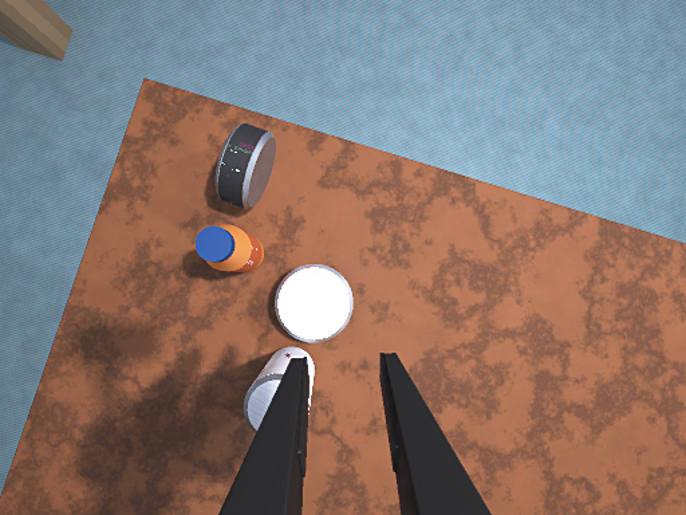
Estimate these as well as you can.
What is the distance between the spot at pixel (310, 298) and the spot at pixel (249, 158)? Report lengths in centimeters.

15.5

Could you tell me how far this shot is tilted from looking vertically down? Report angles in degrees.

4

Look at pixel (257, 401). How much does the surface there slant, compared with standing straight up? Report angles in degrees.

89

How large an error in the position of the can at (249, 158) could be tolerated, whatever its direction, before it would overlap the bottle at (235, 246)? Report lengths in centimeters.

2.4

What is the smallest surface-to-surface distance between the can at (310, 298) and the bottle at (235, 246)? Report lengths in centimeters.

3.4

